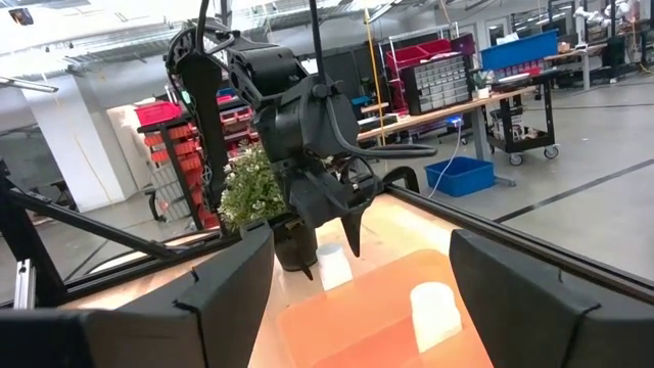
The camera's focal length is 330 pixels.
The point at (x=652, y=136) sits 310.8 centimetres from the camera.
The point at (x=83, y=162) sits 499.3 centimetres from the camera.
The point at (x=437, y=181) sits 308.1 centimetres from the camera.
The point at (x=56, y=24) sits 396.9 centimetres from the camera.
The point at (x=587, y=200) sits 228.2 centimetres from the camera.
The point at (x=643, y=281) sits 31.6 centimetres from the camera.
